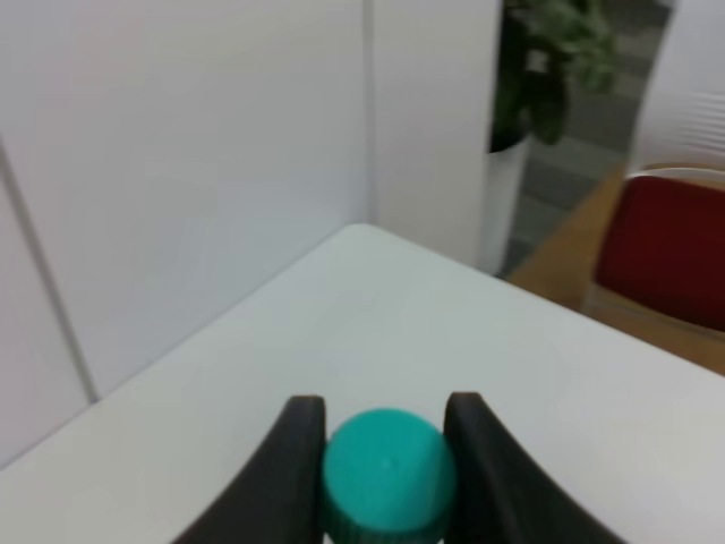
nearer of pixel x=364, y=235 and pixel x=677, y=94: pixel x=364, y=235
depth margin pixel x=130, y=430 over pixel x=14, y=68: 145 mm
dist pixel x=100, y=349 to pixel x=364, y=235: 306 mm
